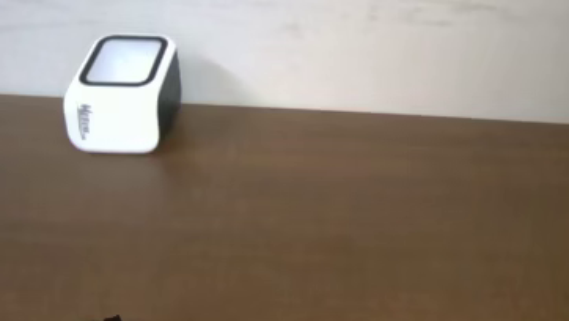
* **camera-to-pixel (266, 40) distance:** 60.4 cm
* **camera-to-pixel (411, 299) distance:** 34.0 cm
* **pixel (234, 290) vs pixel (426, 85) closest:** pixel (234, 290)
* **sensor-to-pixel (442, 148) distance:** 53.5 cm
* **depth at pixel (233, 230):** 42.1 cm
